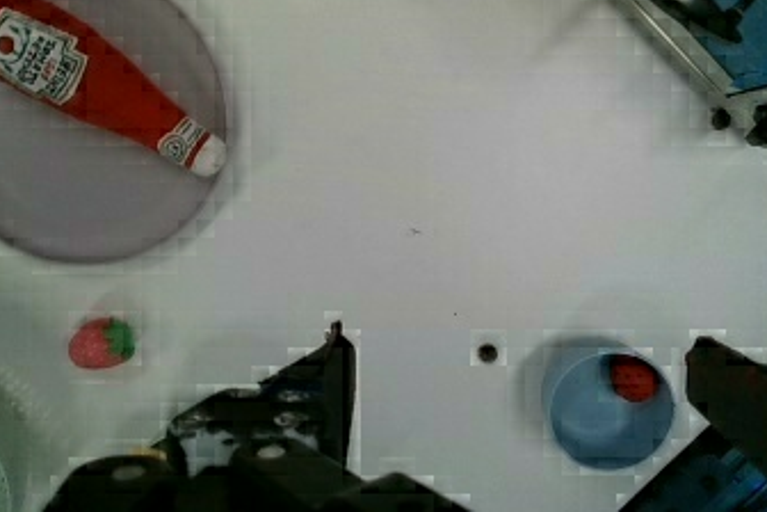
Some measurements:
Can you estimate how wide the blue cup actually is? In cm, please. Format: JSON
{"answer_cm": 10.2}

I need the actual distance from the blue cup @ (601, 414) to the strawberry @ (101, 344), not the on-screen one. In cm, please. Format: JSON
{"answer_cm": 40.7}

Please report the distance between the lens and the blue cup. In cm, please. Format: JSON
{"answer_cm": 58.5}

